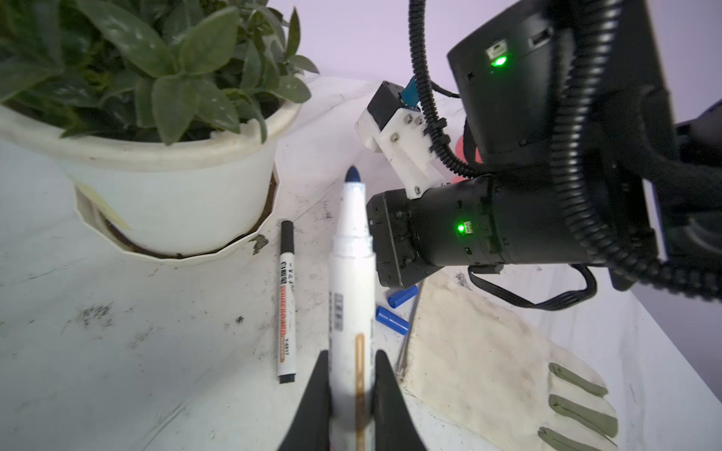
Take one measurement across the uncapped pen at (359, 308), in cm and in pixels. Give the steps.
Physical size: about 1.3 cm
Opposite edges: (329, 308), (376, 308)
Size in pixels = 376 - 329 = 47 px
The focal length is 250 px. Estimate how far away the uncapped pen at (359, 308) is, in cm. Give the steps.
Distance = focal length * physical size / size in pixels = 250 * 1.3 / 47 = 6.9 cm
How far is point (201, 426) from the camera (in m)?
0.18
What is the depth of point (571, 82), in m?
0.10
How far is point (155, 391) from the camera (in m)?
0.18
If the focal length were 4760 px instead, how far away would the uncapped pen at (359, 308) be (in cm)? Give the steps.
Distance = focal length * physical size / size in pixels = 4760 * 1.3 / 47 = 131.7 cm
